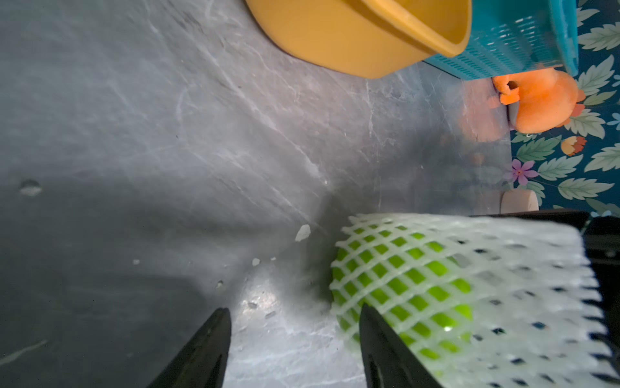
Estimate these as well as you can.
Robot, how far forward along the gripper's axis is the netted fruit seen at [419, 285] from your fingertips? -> about 0.016 m
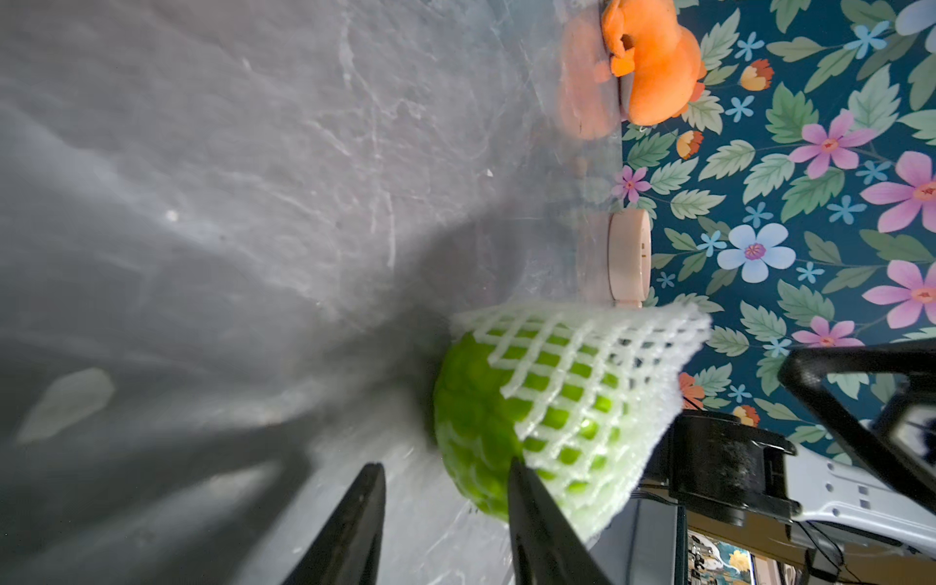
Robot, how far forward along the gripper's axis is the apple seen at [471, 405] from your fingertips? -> about 0.021 m
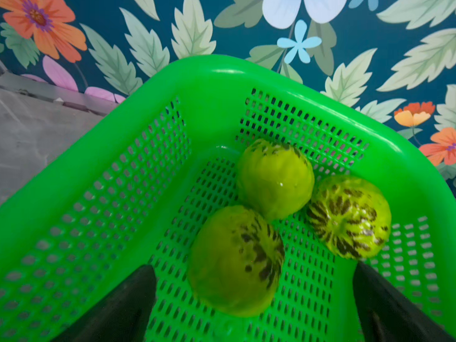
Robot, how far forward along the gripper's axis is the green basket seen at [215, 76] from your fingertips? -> about 0.143 m
